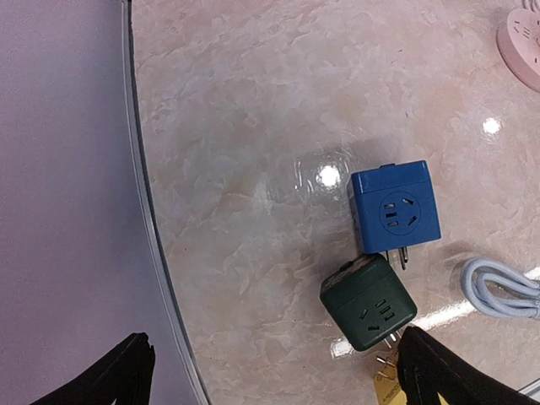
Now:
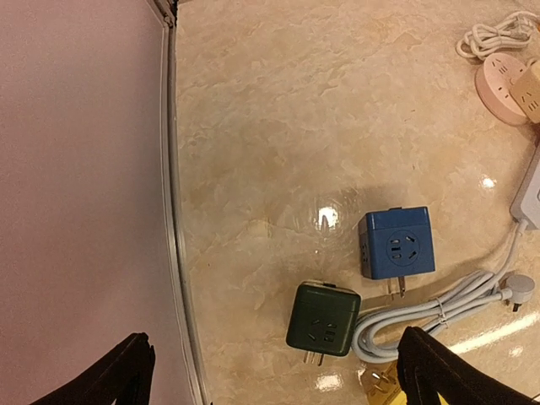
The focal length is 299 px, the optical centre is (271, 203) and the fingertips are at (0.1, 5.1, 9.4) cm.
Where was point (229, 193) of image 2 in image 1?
[199, 167]
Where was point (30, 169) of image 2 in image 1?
out of view
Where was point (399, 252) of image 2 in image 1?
[395, 218]
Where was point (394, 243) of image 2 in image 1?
[388, 208]
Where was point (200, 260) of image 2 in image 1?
[176, 245]
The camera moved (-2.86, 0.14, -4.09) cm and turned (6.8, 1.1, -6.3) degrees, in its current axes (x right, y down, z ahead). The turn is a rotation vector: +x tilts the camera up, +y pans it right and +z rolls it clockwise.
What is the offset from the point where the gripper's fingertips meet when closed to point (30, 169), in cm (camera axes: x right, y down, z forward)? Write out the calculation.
In image 1: out of view, so can't triangulate
Depth: about 17.7 cm
Right of the camera: about -18.5 cm
Down from the camera: about -2.6 cm
From the fingertips = (right, down, depth) - fingertips = (-18.5, -2.6, 17.7) - (0.1, 5.1, 9.4) = (-18.6, -7.7, 8.3) cm
Between the fingers? no
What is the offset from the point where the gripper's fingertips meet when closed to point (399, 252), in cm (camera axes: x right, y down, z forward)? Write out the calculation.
In image 1: (395, 218)
Lens distortion: too large to triangulate
Depth: about 23.5 cm
Right of the camera: about 10.9 cm
Down from the camera: about 4.1 cm
From the fingertips = (right, down, depth) - fingertips = (10.9, 4.1, 23.5) - (0.1, 5.1, 9.4) = (10.8, -1.0, 14.1) cm
Between the fingers? no
